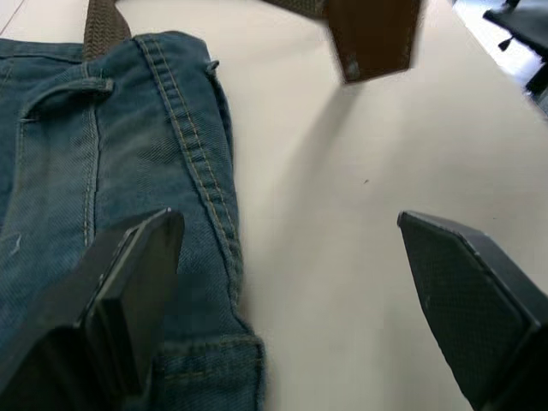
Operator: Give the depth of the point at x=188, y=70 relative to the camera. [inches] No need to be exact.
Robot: Looks like 8 in.
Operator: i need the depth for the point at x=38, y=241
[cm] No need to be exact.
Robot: 14 cm from the camera.
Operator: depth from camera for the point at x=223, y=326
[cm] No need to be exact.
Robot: Depth: 12 cm.
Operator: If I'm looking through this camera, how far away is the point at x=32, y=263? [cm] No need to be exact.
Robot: 14 cm or so.
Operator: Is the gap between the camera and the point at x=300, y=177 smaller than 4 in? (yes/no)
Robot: no
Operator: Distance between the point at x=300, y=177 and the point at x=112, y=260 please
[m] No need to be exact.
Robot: About 0.14 m apart.
